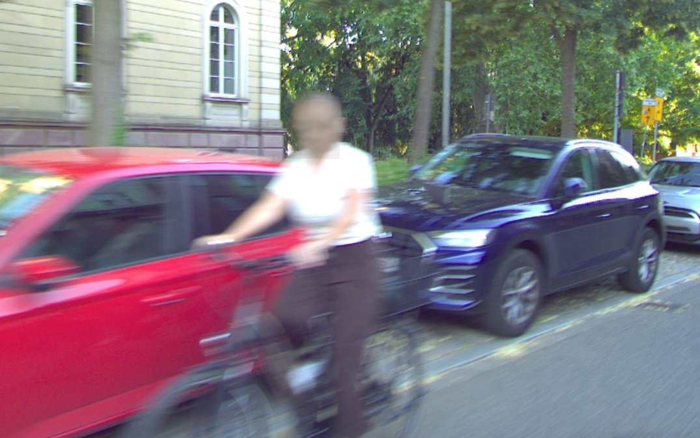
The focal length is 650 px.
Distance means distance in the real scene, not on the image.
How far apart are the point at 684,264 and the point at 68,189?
8.75 metres

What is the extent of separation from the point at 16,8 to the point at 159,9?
4.86 metres

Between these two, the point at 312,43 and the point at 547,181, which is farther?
the point at 312,43

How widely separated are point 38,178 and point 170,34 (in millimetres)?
19218

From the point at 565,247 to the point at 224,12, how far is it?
19.3m

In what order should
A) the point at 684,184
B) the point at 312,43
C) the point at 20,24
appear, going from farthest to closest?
the point at 312,43 > the point at 20,24 > the point at 684,184

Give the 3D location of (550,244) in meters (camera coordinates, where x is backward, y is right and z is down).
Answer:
(-6.08, 1.74, 0.20)

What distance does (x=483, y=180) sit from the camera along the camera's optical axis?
263 inches

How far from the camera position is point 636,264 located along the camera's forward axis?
7.65 meters

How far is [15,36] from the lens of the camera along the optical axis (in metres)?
16.9

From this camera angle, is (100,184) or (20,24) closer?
(100,184)

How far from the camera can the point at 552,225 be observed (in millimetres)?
5914

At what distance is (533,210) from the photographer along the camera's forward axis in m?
5.85

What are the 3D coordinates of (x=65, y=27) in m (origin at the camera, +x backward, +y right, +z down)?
(-31.72, -15.00, -9.67)

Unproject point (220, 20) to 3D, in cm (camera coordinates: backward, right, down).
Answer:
(-2257, -470, -693)

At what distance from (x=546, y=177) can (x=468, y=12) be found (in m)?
12.3

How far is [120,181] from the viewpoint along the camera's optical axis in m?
3.13

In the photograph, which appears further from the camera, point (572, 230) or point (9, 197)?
point (572, 230)

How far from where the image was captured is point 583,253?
6.57 m

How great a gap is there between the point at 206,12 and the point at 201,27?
1.88 feet

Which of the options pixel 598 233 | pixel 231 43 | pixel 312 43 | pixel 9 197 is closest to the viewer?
pixel 9 197

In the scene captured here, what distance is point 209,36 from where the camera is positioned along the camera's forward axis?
22028 millimetres

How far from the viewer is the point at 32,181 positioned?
10.1 feet
